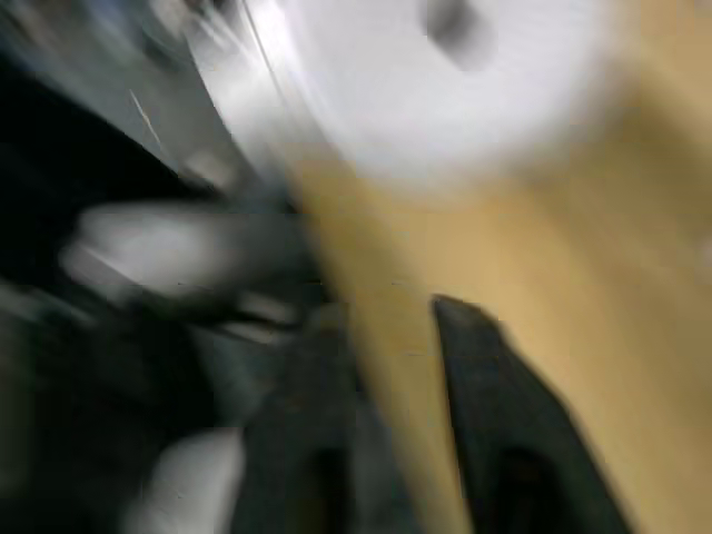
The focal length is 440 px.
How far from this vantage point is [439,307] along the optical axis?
0.272 feet

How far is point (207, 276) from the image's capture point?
449mm

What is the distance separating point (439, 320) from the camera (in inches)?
3.17

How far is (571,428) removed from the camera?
0.063m

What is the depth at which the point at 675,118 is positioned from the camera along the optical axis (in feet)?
0.818

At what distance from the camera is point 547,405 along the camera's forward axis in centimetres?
6.5

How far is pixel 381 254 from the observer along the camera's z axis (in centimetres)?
30.2
